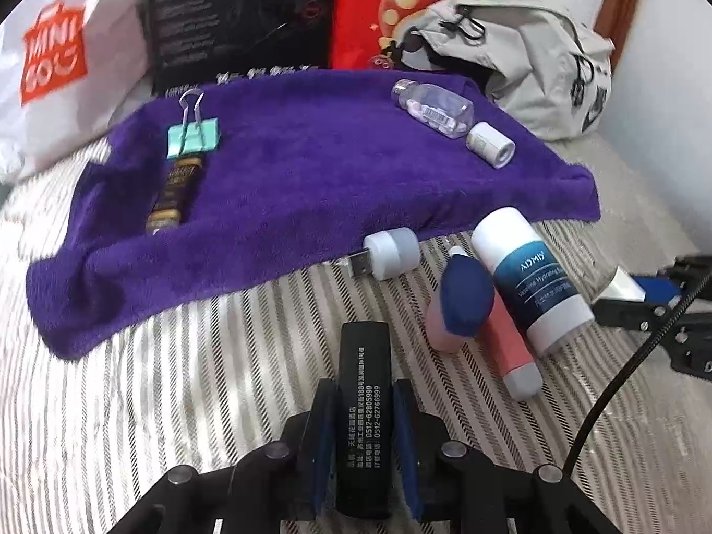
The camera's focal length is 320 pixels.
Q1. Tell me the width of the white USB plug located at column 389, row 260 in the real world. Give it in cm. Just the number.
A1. 2.3

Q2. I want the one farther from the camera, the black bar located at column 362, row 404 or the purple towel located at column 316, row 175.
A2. purple towel

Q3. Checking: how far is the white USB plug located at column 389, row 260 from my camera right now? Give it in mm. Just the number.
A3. 148

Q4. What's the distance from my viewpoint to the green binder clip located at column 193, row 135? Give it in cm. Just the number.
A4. 19.7

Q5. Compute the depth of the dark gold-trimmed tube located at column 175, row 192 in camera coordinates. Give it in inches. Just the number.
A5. 6.5

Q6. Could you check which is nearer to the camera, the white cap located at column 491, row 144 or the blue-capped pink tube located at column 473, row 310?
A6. blue-capped pink tube

